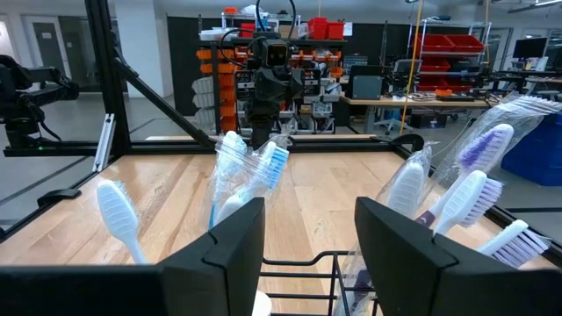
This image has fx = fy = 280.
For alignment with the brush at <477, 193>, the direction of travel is right.
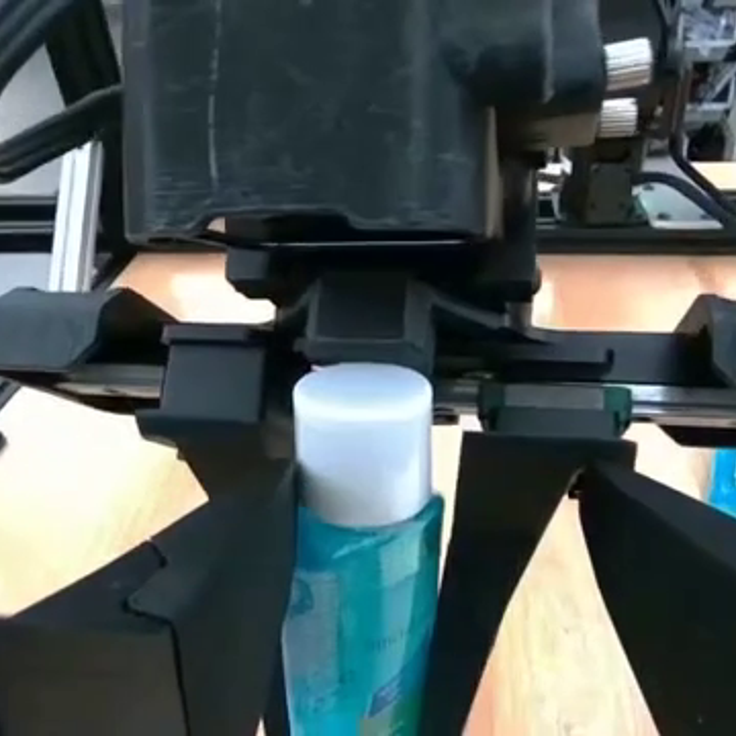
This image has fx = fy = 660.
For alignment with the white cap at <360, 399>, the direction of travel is left.
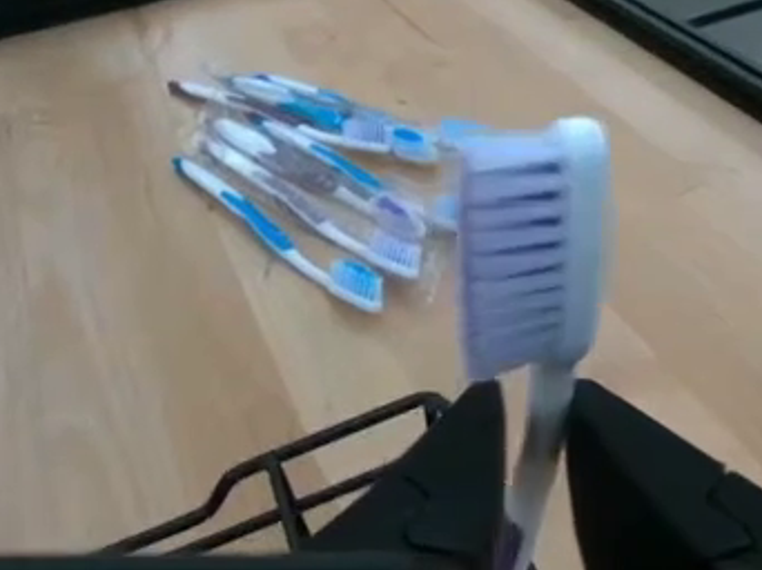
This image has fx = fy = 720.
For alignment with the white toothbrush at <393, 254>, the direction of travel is left.
